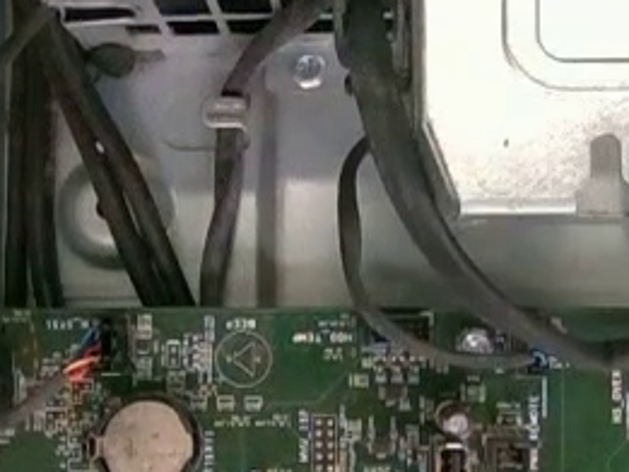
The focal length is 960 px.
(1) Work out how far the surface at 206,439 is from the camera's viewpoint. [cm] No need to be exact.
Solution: 21 centimetres
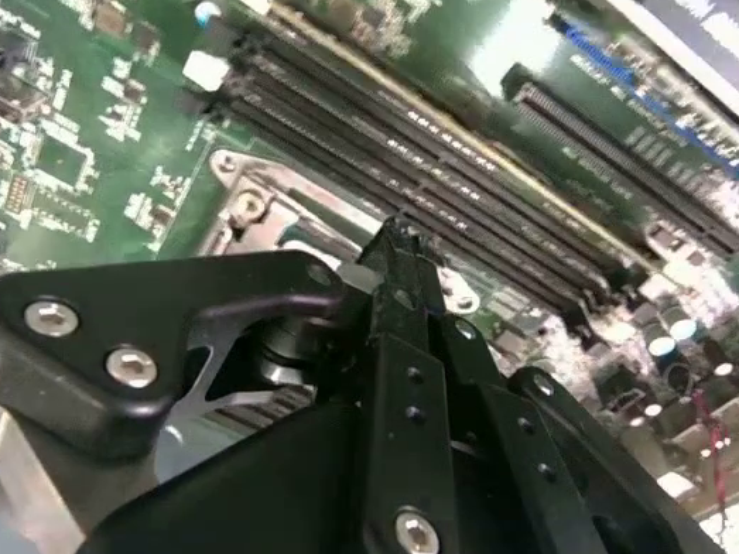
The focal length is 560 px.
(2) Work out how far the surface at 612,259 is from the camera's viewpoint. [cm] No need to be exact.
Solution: 18 centimetres
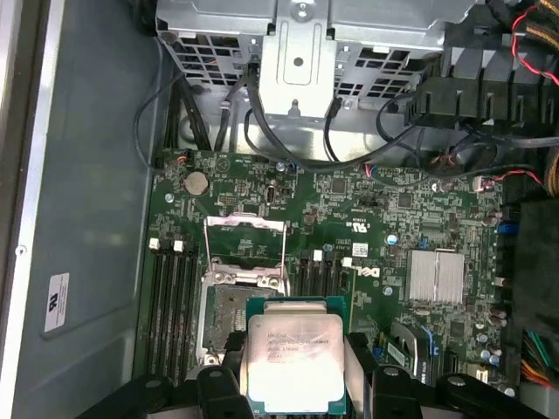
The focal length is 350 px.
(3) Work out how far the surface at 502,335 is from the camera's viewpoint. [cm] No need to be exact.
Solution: 29 centimetres
